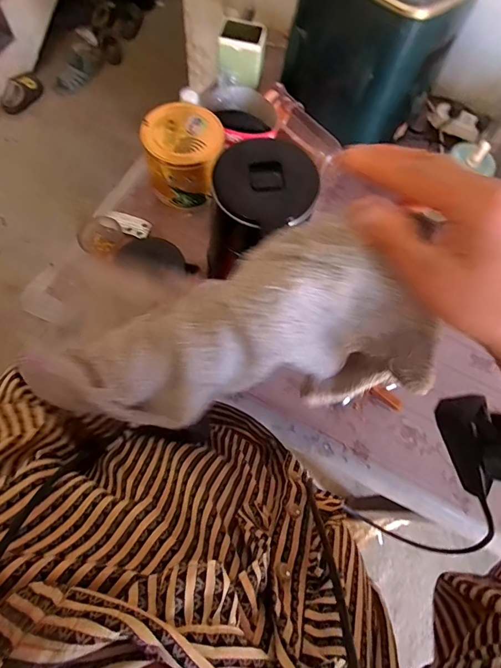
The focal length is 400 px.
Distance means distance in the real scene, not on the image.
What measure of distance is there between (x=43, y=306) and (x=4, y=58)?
179.6 centimetres

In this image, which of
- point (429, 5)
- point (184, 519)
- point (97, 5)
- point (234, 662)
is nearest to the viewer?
point (234, 662)

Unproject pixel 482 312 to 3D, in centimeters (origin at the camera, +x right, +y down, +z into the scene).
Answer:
(12.3, -1.1, 21.1)

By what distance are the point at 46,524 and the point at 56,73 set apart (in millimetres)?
2398

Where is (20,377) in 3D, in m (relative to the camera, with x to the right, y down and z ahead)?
(-0.197, 0.037, 0.341)

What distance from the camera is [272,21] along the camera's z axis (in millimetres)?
961

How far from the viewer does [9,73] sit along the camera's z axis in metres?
1.857

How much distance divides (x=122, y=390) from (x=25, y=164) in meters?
1.922

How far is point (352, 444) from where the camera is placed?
25.23 inches

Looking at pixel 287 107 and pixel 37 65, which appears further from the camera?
pixel 37 65

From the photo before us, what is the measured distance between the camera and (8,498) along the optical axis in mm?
246

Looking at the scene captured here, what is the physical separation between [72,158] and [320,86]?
146.9cm

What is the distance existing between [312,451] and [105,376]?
42.5cm

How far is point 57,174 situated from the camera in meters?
1.831

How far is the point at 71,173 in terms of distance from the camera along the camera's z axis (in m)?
1.843

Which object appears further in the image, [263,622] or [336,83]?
[336,83]

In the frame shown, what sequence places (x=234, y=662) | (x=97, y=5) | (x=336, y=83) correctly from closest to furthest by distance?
(x=234, y=662) < (x=336, y=83) < (x=97, y=5)

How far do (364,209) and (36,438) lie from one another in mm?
282

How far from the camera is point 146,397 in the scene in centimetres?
31.5

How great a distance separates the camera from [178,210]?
30.55 inches

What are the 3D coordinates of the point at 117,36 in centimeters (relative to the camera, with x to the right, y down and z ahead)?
(-69.6, -155.3, 207.7)

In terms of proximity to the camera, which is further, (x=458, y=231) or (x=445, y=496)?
(x=445, y=496)

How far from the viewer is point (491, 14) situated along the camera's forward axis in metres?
0.778
